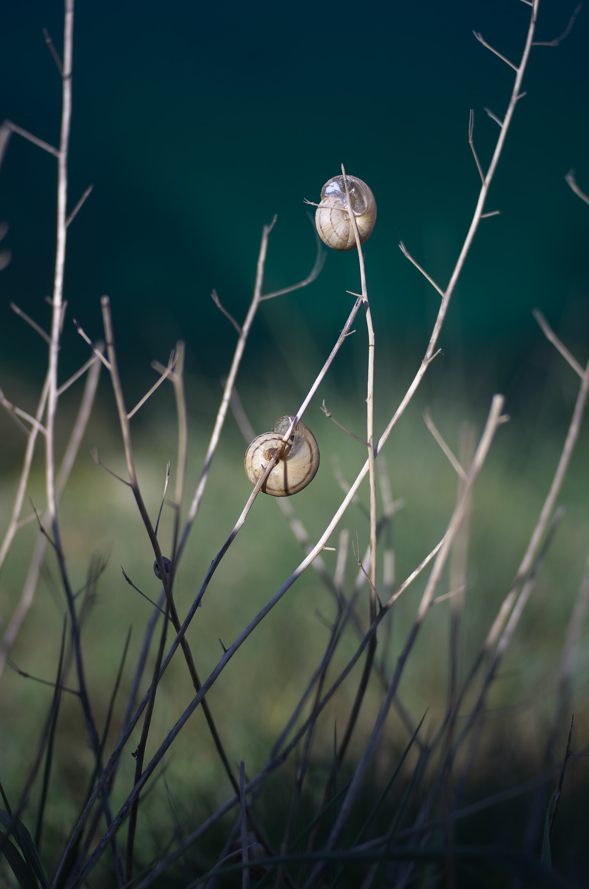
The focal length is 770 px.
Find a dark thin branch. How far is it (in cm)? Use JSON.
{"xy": [143, 594], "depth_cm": 13.0}
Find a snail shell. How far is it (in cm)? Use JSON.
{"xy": [290, 460], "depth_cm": 15.1}
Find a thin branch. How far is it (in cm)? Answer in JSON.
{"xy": [150, 531], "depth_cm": 13.7}
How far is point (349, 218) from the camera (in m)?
0.153
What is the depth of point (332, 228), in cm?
15.6
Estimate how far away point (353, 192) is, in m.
0.154
